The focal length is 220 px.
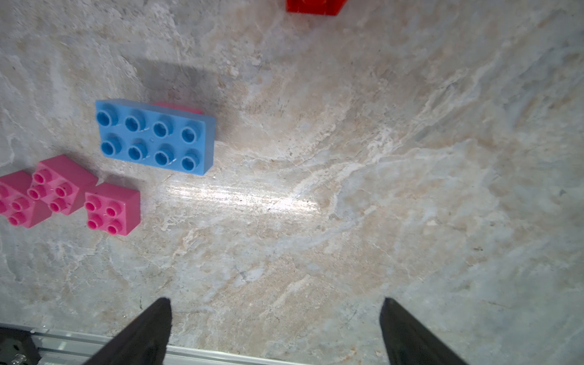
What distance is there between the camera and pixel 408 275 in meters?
0.211

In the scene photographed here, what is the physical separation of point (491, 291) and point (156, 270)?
1.086ft

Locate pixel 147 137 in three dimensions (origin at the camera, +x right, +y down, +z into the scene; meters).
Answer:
(-0.086, -0.025, 0.124)

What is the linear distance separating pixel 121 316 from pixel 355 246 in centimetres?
27.4

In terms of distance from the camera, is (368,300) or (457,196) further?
(368,300)

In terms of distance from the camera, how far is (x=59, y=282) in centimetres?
21.8

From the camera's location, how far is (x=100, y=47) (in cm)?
14.1

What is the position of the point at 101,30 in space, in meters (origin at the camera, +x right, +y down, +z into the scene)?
(-0.126, -0.094, 0.137)

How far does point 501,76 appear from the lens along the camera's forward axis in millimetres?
150

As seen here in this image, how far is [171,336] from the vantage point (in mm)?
248

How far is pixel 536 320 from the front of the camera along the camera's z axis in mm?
231

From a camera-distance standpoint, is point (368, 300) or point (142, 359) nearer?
point (142, 359)

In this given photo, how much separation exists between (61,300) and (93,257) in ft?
0.288

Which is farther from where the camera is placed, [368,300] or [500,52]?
[368,300]

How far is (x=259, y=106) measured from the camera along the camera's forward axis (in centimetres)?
15.6

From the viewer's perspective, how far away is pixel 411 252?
0.660ft

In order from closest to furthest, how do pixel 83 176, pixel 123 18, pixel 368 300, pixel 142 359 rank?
pixel 142 359 < pixel 123 18 < pixel 83 176 < pixel 368 300

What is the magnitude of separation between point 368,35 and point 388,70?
0.025m

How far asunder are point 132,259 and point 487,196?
1.058 ft

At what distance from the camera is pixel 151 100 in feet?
0.503

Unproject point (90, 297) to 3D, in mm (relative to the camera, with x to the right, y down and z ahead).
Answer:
(-226, 120, 226)

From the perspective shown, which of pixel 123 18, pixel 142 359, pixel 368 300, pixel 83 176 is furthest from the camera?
pixel 368 300

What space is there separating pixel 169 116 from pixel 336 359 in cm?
29.9
